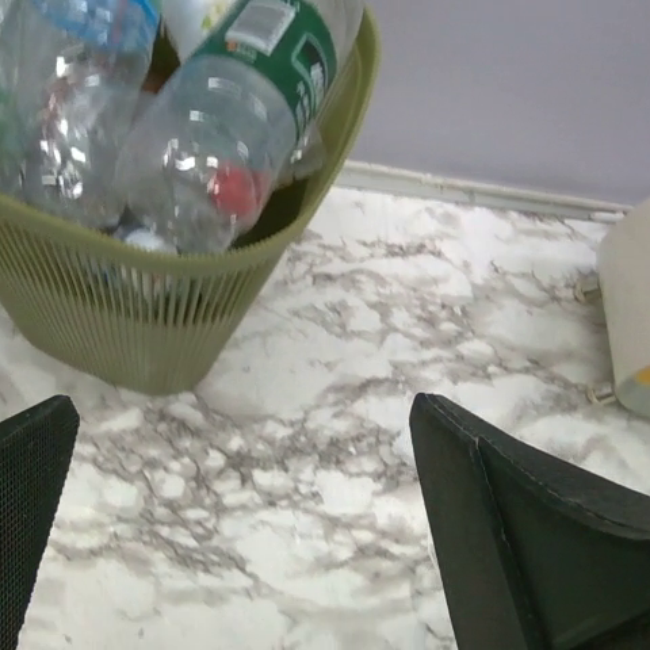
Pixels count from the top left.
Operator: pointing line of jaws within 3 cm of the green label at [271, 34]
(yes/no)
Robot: yes
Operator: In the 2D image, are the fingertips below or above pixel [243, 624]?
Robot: above
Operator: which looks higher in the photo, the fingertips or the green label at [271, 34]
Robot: the green label at [271, 34]
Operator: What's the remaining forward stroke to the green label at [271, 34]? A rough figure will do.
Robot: about 18 cm
